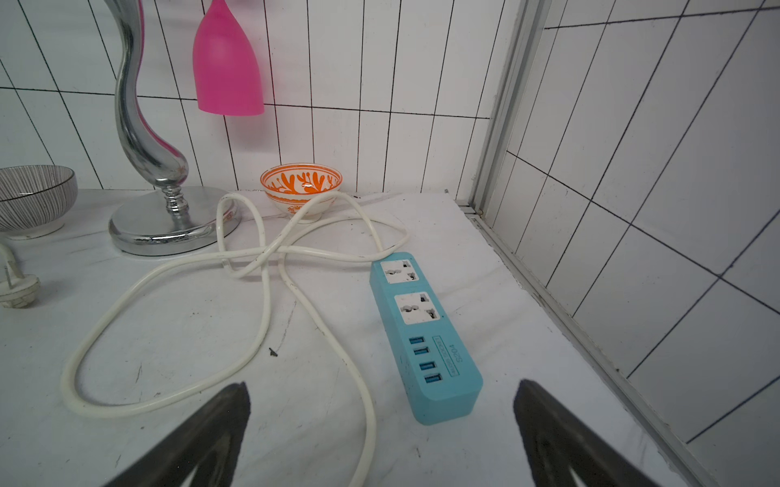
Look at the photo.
Question: For alignment with the power strip at pixel <440, 374>, would you move the gripper left or right?
Answer: Right.

Question: What's the camera's distance to the power strip at pixel <440, 374>?
Answer: 7.8 in.

